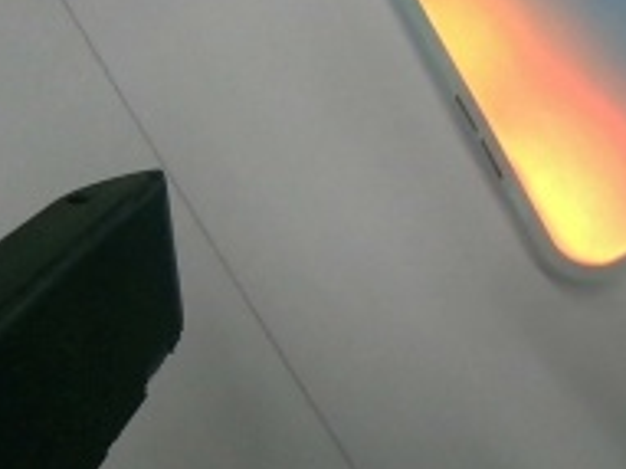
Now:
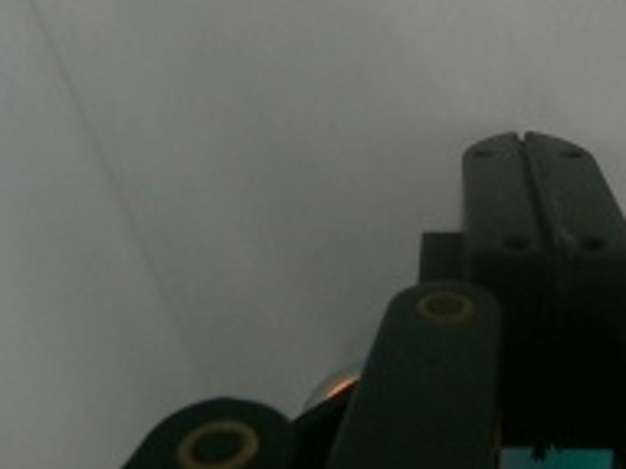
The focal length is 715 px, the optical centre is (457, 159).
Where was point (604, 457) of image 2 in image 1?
out of view
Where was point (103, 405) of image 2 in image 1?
out of view
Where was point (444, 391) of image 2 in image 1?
on the gripper
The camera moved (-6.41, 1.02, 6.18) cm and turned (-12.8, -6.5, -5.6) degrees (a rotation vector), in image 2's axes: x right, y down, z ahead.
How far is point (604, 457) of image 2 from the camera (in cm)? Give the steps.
Same point in image 1: out of view, so can't triangulate
Depth by eye ≈ 8.5 cm
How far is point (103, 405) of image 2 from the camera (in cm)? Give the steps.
Same point in image 1: out of view, so can't triangulate
Depth by eye ≈ 11.8 cm
